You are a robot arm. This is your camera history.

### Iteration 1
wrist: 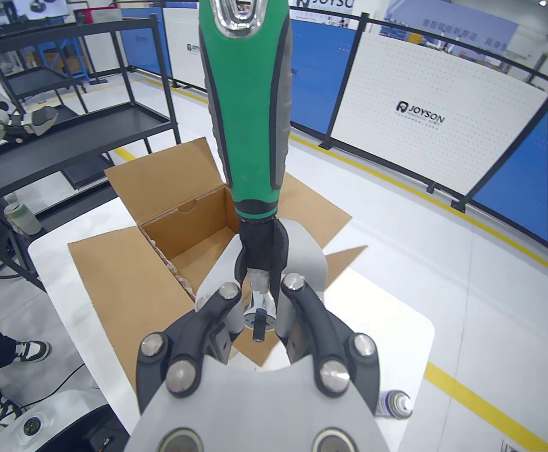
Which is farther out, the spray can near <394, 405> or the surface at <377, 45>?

the surface at <377, 45>

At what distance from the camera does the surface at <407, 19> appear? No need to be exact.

approx. 1.49 meters

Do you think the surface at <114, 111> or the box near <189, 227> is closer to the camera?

the box near <189, 227>

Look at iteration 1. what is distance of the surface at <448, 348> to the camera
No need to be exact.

approx. 1.04 meters

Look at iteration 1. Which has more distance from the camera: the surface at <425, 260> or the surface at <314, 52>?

the surface at <314, 52>


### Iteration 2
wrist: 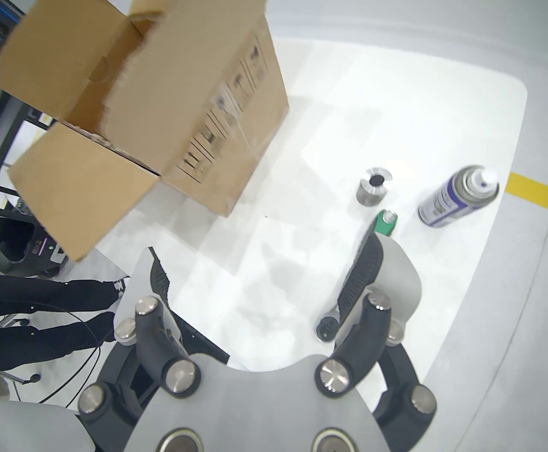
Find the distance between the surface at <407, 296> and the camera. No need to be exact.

approx. 0.08 meters

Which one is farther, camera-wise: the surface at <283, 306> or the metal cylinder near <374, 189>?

the surface at <283, 306>

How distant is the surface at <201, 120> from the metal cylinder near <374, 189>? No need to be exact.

approx. 0.23 meters


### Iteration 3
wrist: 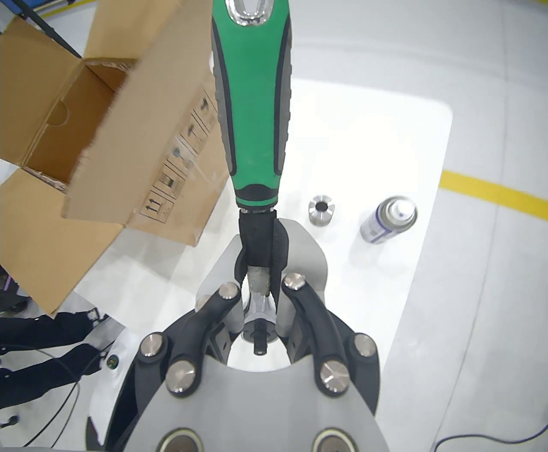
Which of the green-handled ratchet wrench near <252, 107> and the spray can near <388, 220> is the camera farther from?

the spray can

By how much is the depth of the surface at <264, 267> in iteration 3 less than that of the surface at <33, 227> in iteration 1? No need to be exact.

0.72 meters


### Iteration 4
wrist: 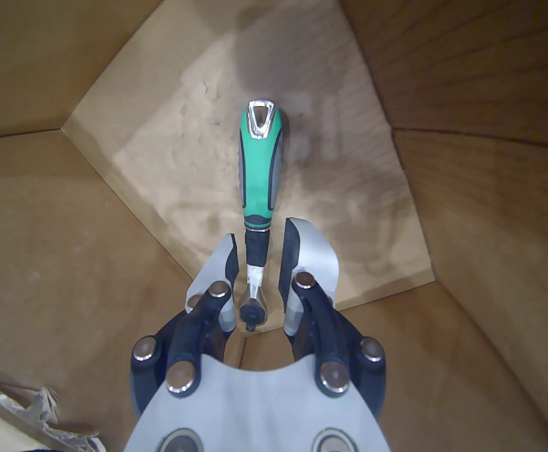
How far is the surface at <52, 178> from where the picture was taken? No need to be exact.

approx. 0.15 meters

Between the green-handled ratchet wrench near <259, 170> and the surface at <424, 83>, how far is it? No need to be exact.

approx. 0.09 meters

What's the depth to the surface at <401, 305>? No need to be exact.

approx. 0.19 meters

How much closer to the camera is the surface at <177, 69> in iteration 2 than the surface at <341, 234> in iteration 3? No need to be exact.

0.17 meters

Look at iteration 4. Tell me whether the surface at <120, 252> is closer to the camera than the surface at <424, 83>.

no

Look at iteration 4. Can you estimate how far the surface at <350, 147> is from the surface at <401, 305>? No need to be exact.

approx. 0.15 meters

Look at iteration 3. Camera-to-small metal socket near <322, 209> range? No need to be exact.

approx. 0.30 meters

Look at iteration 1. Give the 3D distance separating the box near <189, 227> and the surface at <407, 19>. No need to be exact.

approx. 2.41 meters

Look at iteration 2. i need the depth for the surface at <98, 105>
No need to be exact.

approx. 0.38 meters

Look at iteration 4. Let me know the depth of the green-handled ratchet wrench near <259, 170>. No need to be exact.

approx. 0.13 meters

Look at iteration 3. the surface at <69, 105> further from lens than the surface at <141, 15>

yes

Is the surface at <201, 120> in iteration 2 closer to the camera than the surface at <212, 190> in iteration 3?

yes

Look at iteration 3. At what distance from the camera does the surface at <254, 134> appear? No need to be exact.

approx. 0.07 meters

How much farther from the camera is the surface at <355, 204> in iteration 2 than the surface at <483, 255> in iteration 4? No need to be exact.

0.21 meters

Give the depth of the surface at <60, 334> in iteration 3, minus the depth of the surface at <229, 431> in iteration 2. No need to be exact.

0.78 meters

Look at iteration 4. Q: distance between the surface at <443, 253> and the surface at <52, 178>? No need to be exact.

approx. 0.30 meters

